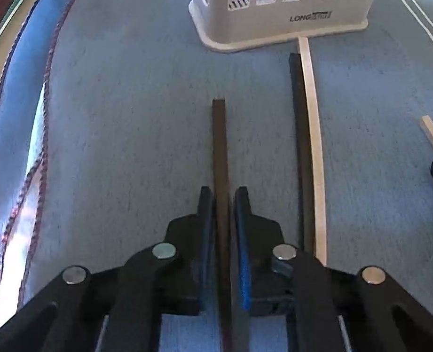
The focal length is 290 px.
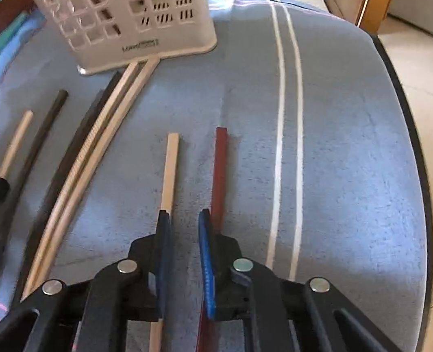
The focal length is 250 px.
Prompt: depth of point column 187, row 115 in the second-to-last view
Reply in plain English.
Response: Point column 187, row 115 in the second-to-last view sits about 14.7 centimetres away.

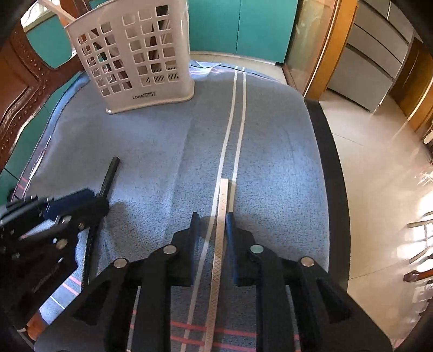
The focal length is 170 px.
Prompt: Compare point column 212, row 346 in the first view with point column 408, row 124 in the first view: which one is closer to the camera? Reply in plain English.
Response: Point column 212, row 346 in the first view, it seems.

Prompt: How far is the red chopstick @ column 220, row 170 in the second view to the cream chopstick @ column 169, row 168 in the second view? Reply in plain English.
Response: I get 3.0 centimetres.

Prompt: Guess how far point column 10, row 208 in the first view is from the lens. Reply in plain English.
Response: 11.7 centimetres or so.

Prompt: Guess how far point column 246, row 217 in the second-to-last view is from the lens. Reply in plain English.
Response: 13.6 centimetres or so.

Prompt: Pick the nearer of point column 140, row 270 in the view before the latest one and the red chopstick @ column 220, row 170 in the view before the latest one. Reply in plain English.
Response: Looks like point column 140, row 270 in the view before the latest one.

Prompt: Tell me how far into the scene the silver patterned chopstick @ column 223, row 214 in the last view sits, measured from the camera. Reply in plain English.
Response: It's 12.7 centimetres away.

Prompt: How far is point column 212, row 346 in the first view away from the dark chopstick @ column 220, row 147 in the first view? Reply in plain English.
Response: Close to 9.2 centimetres.

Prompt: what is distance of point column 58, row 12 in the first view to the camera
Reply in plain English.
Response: Close to 14.6 centimetres.

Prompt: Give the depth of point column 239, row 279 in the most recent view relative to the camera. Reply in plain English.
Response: Estimated at 6.6 centimetres.

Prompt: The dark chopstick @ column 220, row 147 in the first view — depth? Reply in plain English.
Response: Close to 14.0 centimetres.

